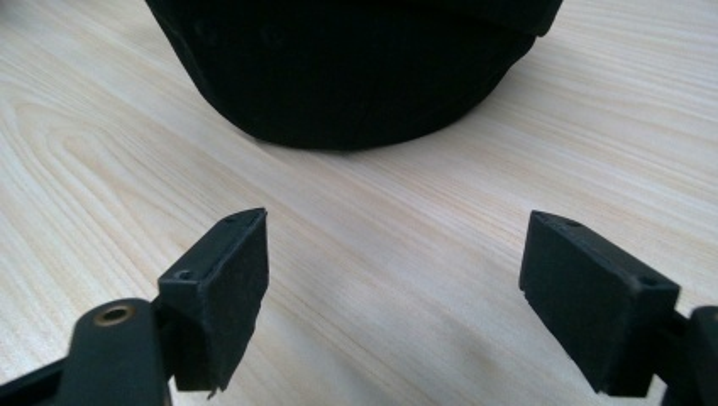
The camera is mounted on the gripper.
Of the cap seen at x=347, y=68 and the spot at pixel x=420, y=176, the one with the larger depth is the spot at pixel x=420, y=176.
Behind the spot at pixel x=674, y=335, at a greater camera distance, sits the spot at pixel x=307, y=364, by 5.5 cm.
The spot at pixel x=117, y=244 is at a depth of 14.9 cm.
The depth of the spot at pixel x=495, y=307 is 12.6 cm.
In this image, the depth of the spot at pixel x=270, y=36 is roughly 11.9 cm.
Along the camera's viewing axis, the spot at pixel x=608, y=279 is 6.7 cm out.
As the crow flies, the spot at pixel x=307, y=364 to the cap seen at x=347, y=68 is 10.1 cm.
